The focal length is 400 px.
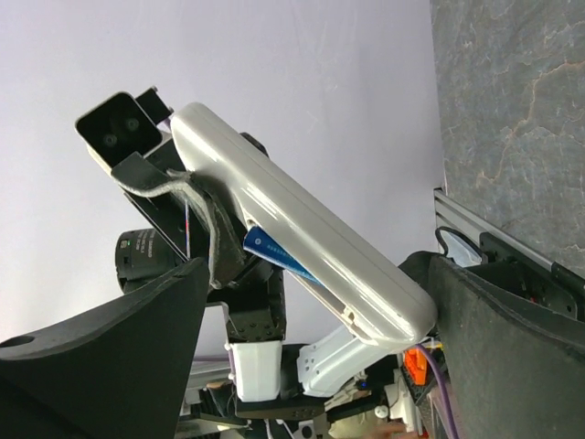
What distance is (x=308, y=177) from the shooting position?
715mm

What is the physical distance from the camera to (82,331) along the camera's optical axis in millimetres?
82

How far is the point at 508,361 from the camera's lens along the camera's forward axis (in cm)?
8.2

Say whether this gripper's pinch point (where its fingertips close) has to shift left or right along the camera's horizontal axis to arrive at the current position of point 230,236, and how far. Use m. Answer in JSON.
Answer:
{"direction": "left", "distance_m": 0.038}

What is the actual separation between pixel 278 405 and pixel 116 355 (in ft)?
1.609

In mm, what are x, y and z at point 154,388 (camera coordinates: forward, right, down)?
(104, -35, 43)

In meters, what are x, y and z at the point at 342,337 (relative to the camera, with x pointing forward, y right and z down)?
(0.493, 0.063, 0.148)

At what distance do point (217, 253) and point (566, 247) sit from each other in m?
0.327

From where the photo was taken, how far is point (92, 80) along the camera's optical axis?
2.234 ft

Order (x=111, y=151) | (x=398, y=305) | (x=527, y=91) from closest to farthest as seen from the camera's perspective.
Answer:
(x=398, y=305), (x=111, y=151), (x=527, y=91)

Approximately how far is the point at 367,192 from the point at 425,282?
0.336m

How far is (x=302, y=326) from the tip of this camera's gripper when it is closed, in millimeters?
670

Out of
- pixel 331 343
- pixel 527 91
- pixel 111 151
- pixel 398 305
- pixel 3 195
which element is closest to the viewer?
pixel 398 305

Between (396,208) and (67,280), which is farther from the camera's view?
(67,280)

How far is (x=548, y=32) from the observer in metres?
0.319

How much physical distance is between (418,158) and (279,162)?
0.250 meters

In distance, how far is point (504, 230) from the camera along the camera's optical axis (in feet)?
1.523

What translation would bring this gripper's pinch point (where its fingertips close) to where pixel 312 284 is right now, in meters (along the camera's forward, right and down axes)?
(0.012, -0.001, 0.009)

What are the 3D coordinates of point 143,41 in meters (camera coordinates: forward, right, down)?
(0.661, -0.243, -0.291)

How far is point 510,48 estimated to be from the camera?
1.255 feet

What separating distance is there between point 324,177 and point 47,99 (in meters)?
0.488

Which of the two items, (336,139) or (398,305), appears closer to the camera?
(398,305)

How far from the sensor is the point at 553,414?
0.217ft

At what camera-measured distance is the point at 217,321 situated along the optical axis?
0.782 m

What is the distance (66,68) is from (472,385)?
2.529 feet

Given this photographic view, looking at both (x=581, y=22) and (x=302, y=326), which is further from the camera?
(x=302, y=326)

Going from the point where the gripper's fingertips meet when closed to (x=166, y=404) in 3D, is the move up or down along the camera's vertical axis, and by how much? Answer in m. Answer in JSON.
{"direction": "down", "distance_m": 0.034}
